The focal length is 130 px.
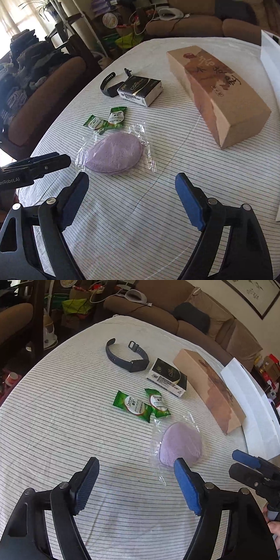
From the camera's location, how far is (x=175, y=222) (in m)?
0.12

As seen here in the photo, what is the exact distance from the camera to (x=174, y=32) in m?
0.70

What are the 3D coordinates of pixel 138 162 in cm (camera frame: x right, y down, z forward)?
(-0.1, 3.1, 17.9)

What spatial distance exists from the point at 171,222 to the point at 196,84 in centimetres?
17.7

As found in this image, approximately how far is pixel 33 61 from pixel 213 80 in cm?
106.1

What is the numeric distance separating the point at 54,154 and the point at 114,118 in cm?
12.6

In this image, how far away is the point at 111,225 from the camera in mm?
139

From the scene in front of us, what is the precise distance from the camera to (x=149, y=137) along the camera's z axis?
0.644 feet

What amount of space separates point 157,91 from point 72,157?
20.0 cm

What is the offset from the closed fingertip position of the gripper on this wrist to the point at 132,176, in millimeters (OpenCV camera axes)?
(-3, 13, 42)

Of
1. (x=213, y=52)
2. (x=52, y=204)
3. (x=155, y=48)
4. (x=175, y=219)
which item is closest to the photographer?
(x=52, y=204)

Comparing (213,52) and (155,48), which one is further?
(155,48)

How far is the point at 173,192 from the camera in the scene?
0.14m

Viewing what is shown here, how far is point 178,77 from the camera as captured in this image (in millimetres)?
239

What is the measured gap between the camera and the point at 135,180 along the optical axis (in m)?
0.17

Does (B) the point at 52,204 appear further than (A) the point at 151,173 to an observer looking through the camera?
No

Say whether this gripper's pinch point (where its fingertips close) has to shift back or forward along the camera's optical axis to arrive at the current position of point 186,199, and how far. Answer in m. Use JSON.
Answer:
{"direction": "back", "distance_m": 0.042}

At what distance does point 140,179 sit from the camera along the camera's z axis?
165 millimetres

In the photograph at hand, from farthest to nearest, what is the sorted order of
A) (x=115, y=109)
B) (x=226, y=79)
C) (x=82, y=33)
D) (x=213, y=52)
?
1. (x=82, y=33)
2. (x=213, y=52)
3. (x=115, y=109)
4. (x=226, y=79)

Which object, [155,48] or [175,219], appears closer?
[175,219]

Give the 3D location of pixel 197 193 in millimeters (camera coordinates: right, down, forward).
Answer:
(39, 36, 79)

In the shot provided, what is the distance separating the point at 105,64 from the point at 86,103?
950 millimetres

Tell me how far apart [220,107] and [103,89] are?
10.91 inches

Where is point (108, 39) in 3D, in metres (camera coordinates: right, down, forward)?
(-0.351, -1.213, 1.227)

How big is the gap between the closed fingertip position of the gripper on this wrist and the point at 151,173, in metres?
0.04

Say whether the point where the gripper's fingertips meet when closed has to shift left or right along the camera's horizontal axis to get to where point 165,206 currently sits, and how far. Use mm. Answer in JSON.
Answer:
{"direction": "right", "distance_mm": 37}

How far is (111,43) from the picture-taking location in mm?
1202
